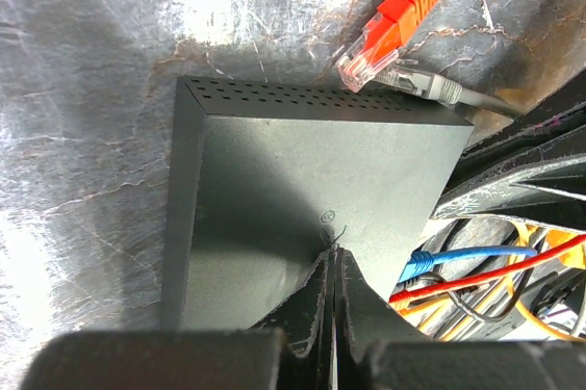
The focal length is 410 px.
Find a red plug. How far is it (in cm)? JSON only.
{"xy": [403, 10], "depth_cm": 12.2}
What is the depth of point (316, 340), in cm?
7.4
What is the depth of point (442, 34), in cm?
15.3
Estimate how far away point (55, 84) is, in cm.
9.4
